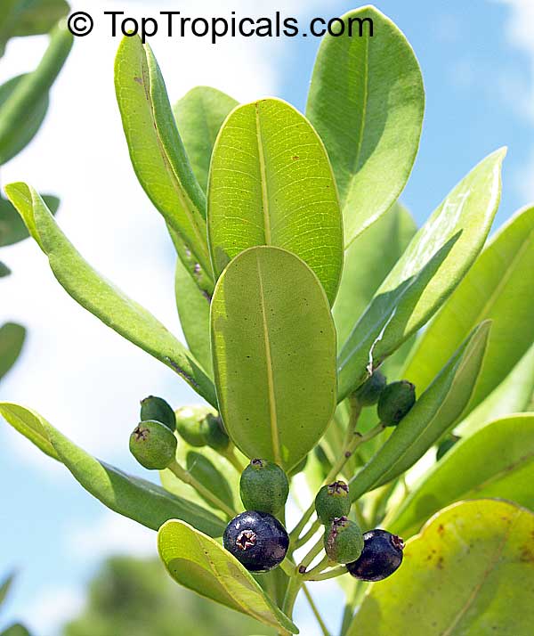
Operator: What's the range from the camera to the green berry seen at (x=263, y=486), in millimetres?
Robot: 210 millimetres
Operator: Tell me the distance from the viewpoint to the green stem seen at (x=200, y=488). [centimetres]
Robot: 22.9 centimetres
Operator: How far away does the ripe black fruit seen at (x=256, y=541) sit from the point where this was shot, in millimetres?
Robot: 204 millimetres
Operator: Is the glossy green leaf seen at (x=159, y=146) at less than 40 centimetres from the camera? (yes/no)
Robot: yes
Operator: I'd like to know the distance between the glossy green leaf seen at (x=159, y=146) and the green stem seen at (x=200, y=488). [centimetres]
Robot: 5.9 centimetres
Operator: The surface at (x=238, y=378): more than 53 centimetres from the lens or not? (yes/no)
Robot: no
